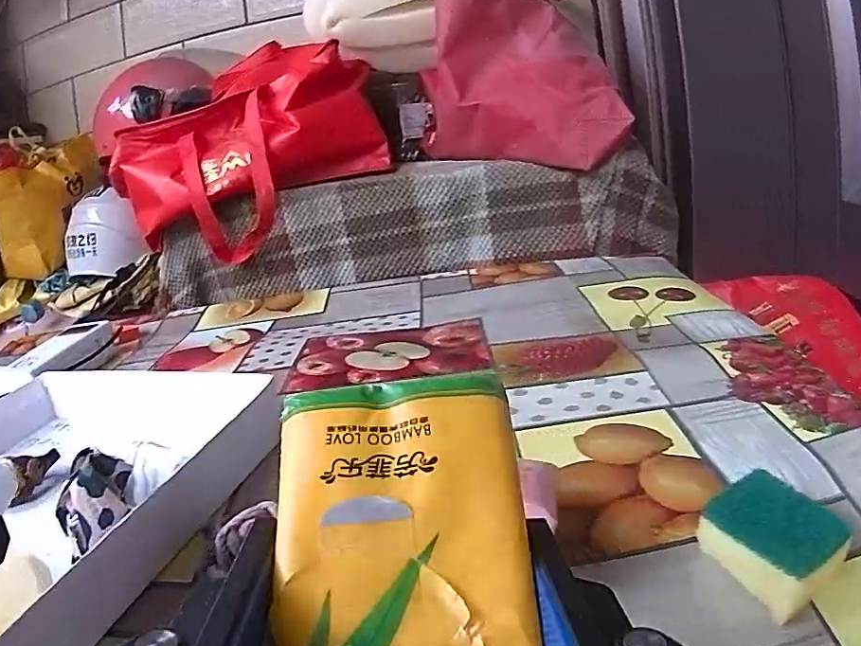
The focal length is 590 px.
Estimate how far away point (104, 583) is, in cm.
21.6
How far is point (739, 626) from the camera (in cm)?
17.8
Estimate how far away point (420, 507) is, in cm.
10.6
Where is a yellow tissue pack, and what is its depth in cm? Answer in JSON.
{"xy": [403, 609], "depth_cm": 9.5}
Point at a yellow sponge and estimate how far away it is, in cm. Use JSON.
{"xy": [772, 536], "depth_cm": 18.4}
